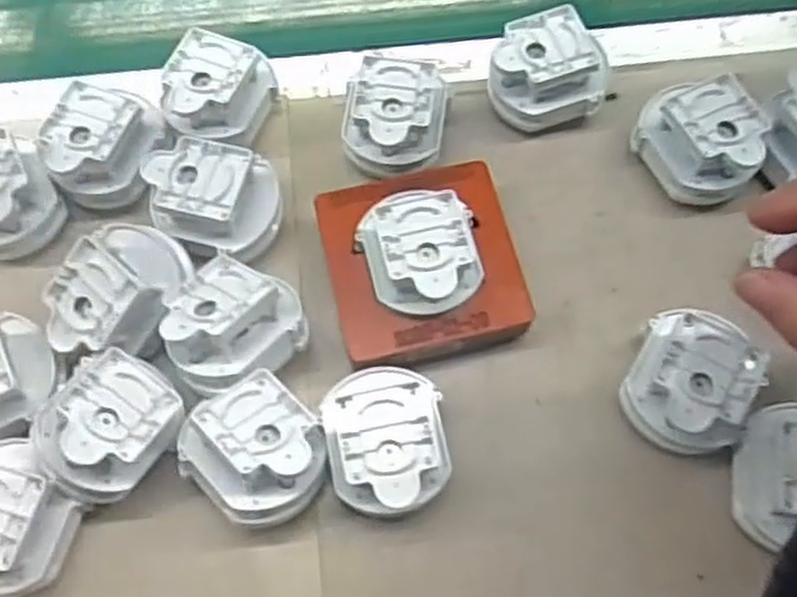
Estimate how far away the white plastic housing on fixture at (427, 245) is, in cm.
41.2
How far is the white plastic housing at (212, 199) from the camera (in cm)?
44.5
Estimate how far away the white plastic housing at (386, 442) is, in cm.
39.3
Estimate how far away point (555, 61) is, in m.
0.450
